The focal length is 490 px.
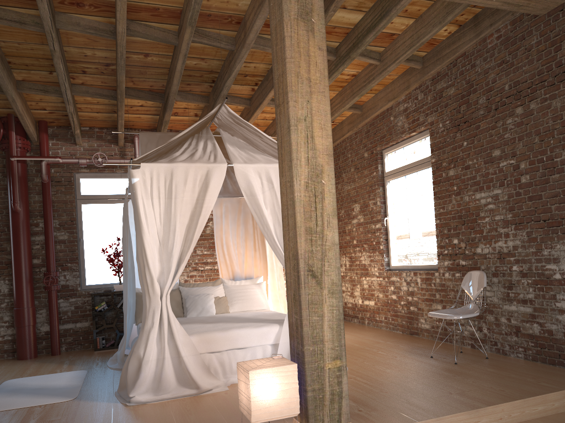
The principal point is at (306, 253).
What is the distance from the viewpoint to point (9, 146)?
6.65m

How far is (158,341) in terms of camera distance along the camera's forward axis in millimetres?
4378

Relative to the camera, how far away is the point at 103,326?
7139mm

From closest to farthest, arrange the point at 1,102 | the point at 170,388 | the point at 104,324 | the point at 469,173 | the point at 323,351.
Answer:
the point at 323,351 → the point at 170,388 → the point at 469,173 → the point at 1,102 → the point at 104,324

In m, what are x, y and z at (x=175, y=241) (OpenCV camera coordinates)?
(-1.19, -0.11, 4.40)

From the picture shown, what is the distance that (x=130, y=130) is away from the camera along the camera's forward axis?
25.1 feet

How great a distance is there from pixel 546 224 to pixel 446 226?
1.45m

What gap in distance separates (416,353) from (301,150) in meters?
3.21

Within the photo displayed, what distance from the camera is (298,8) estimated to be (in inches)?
122

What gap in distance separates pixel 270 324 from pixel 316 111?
8.32ft

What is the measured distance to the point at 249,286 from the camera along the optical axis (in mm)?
6744

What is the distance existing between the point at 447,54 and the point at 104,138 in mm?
5148

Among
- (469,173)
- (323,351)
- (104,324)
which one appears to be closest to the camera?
(323,351)

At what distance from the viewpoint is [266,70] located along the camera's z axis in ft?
19.7

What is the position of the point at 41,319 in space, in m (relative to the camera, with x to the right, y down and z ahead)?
(-3.88, 0.96, 7.11)

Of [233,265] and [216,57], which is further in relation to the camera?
[233,265]

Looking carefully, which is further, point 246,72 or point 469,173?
point 246,72

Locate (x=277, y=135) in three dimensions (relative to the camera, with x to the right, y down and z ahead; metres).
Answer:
(-0.20, -0.80, 3.29)

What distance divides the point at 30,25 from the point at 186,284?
11.3 ft

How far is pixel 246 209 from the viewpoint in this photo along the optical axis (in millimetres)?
6969

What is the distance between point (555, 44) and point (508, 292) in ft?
7.67

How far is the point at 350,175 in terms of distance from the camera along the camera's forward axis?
8.10 m

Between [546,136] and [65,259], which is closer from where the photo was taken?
[546,136]
